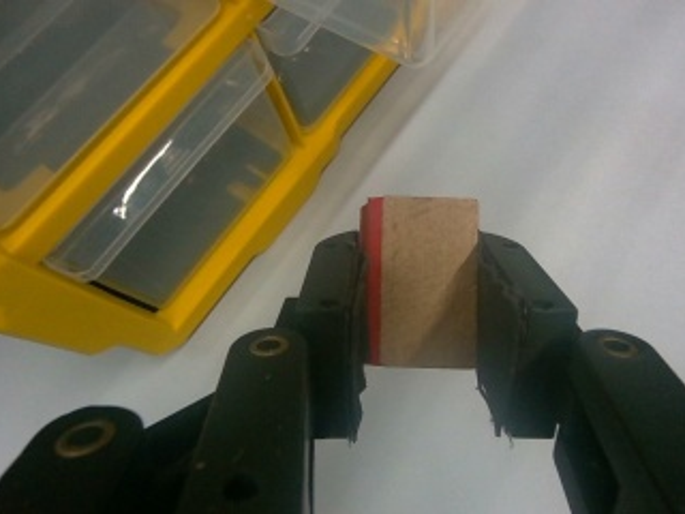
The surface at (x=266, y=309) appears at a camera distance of 10 inches.
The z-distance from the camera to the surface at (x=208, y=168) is 8 inches.
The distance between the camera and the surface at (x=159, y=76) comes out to 7 inches.
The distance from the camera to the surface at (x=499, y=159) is 10 inches.
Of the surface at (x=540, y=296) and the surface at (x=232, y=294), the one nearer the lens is the surface at (x=540, y=296).
